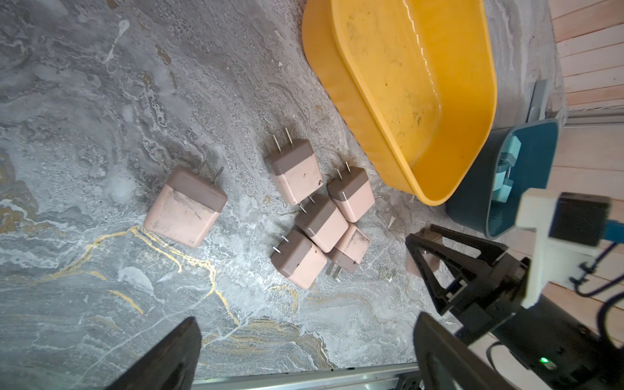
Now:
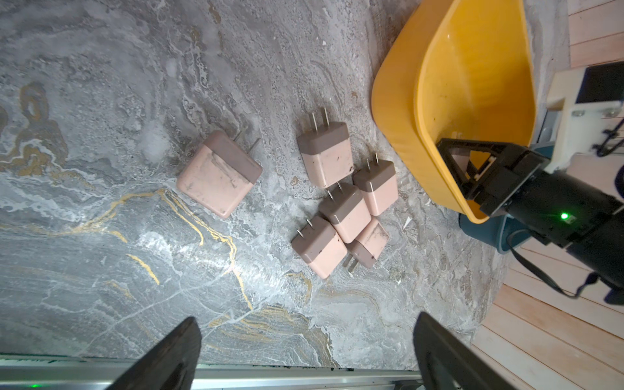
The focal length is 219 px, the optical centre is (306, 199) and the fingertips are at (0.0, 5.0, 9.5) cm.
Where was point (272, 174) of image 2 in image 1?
[243, 197]
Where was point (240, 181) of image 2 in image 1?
[205, 212]
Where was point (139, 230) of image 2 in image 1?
[117, 267]
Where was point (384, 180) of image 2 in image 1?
[357, 188]
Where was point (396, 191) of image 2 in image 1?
[372, 195]
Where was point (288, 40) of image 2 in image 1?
[242, 67]
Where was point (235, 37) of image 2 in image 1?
[187, 74]
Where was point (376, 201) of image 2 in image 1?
[352, 208]
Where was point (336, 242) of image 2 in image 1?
[314, 254]
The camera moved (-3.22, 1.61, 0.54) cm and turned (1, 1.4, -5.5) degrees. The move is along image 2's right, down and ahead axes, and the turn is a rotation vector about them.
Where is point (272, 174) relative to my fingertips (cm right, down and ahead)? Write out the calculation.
In image 1: (243, 197)
Lens distortion: small
With the camera's turn undone = (243, 197) rotated by (-1, -1.4, 5.5) degrees = (237, 194)
Shift in x = 237 - 272 = -35 px
Pixels from centre = 237 - 306 = -69 px
Depth = (focal length · move right - pixels from centre · move ahead) / shift = (219 · (-3.22) - (-69) · 0.54) / (-35) = (-705.18 - (-37.26)) / (-35) = -667.92 / (-35) = 19.1 cm
Right of the camera ≈ -3.0 cm
Down from the camera ≈ -2.0 cm
Offset = (right, down, depth) - fingertips = (-3.0, -2.0, 19.1) - (0.0, 5.0, 9.5) = (-3.0, -7.0, 9.6) cm
Between the fingers? no
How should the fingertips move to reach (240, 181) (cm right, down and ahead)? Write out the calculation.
In image 1: (205, 212)
Lens distortion: small
With the camera's turn undone = (205, 212) rotated by (-1, -1.4, 5.5) degrees = (197, 206)
Shift in x = 197 - 240 = -43 px
Pixels from centre = 197 - 306 = -109 px
Depth = (focal length · move right - pixels from centre · move ahead) / shift = (219 · (-3.22) - (-109) · 0.54) / (-43) = (-705.18 - (-58.86)) / (-43) = -646.32 / (-43) = 15.0 cm
Right of the camera = (x - centre x) · depth / focal length = (240 - 306) · 15.0 / 219 = -4.5 cm
Down from the camera = (y - centre y) · depth / focal length = (181 - 199) · 15.0 / 219 = -1.2 cm
Offset = (right, down, depth) - fingertips = (-4.5, -1.2, 15.0) - (0.0, 5.0, 9.5) = (-4.5, -6.2, 5.5) cm
Between the fingers? no
